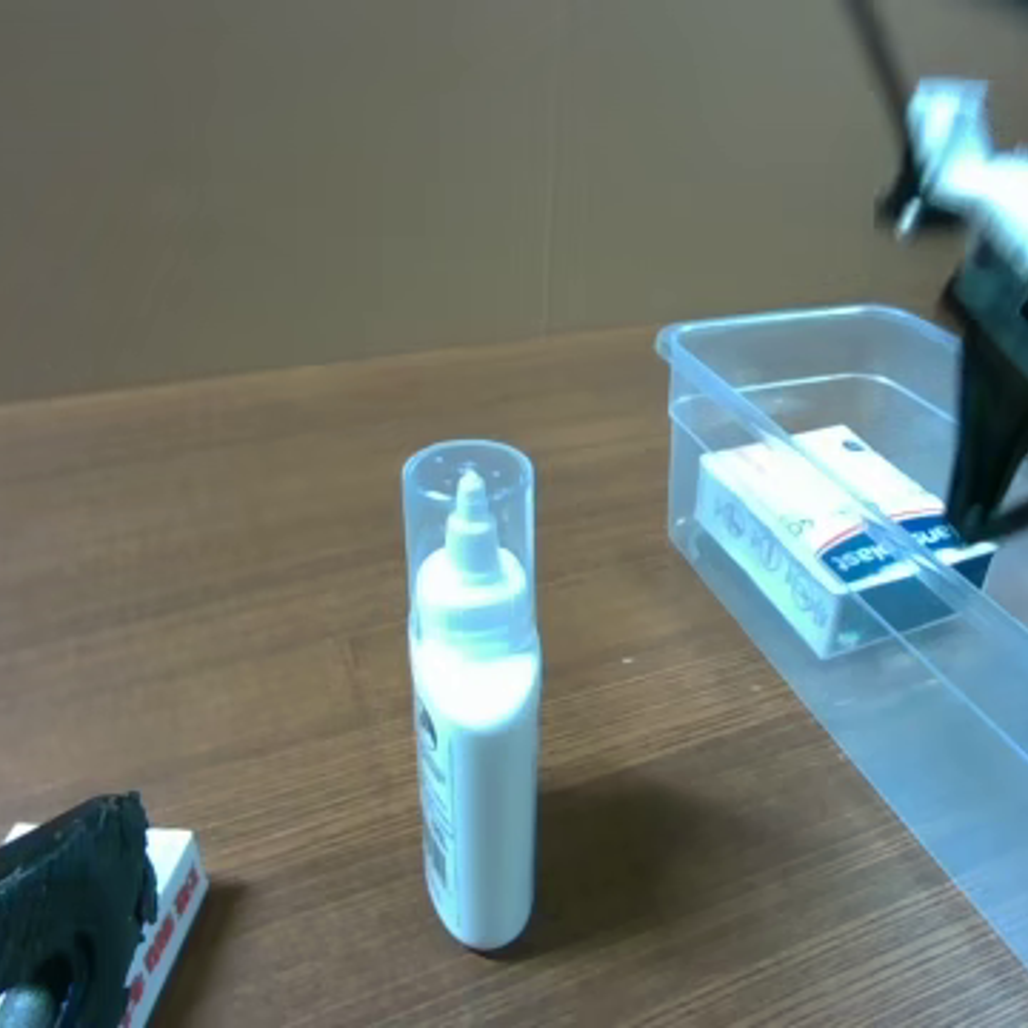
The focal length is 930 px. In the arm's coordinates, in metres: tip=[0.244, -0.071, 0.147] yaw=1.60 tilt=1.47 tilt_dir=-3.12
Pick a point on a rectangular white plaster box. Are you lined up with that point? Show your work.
Rectangular white plaster box: pixel (832, 529)
Where the gripper would land, going straight down: below the image
Offset right in the image ≈ 0.077 m
Offset up in the image ≈ 0.186 m
Image right, in the arm's axes = (cos(yaw), sin(yaw)) = (cos(1.60), sin(1.60)) = (-0.029, 1.000)
Image up, in the arm's axes = (-sin(yaw), cos(yaw)) = (-1.000, -0.029)
Move = offset right * image right + offset up * image up = 0.077 * (-0.029, 1.000) + 0.186 * (-1.000, -0.029) = (-0.188, 0.072) m
Target = tip + move = (0.244, -0.071) + (-0.188, 0.072) = (0.056, 0.001) m
Length of the move = sqrt((-0.188)^2 + 0.072^2) = 0.201 m
Lined up (within 0.02 m)? 0.201 >= 0.02, so no
